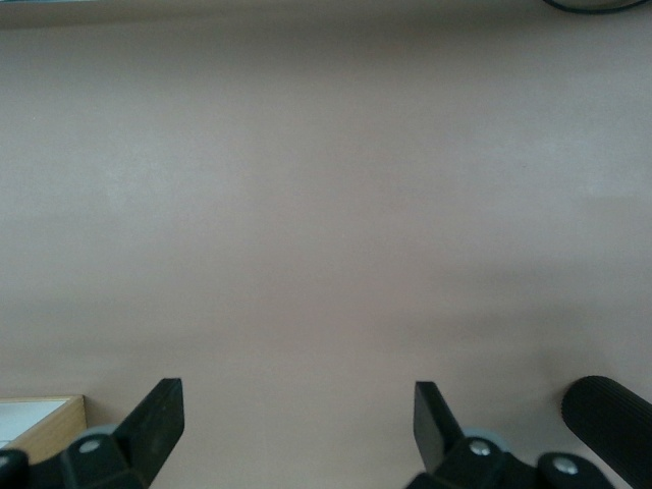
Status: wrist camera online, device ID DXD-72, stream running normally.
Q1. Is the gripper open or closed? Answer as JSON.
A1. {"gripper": "open"}

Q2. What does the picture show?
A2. A robot gripper's two black fingers are over a plain, pale greyish surface, with a black ribbed cylinder at the lower right and part of a wood-edged object at the lower left.

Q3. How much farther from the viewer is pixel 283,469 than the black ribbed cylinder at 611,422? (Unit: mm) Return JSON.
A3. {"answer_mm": 108}

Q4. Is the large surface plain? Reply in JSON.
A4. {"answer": "yes"}

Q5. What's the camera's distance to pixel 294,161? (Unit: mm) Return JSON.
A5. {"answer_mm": 544}

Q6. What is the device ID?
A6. It's DXD-72.

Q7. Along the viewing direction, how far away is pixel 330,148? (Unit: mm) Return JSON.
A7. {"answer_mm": 542}

